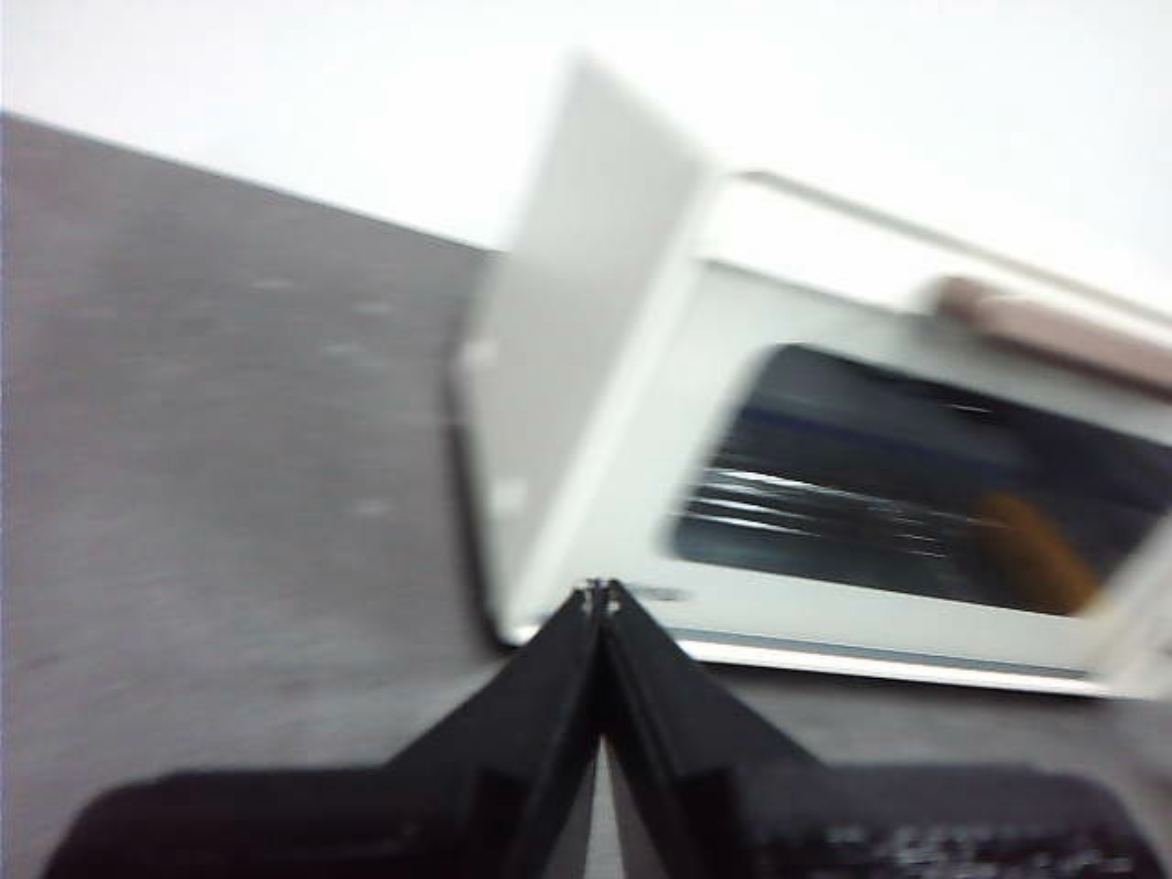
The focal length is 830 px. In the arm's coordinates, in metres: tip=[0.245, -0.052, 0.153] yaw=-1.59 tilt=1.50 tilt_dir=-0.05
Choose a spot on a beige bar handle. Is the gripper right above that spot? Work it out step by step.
Beige bar handle: pixel (1039, 328)
Where the gripper would land: below the image
Offset right in the image ≈ 0.120 m
Offset up in the image ≈ 0.139 m
Image right, in the arm's axes = (cos(yaw), sin(yaw)) = (cos(-1.59), sin(-1.59)) = (-0.019, -1.000)
Image up, in the arm's axes = (-sin(yaw), cos(yaw)) = (1.000, -0.019)
Move = offset right * image right + offset up * image up = 0.120 * (-0.019, -1.000) + 0.139 * (1.000, -0.019) = (0.137, -0.123) m
Target = tip + move = (0.245, -0.052) + (0.137, -0.123) = (0.382, -0.175) m
Length of the move = sqrt(0.137^2 + (-0.123)^2) = 0.184 m
Lined up (within 0.02 m)? 0.184 >= 0.02, so no
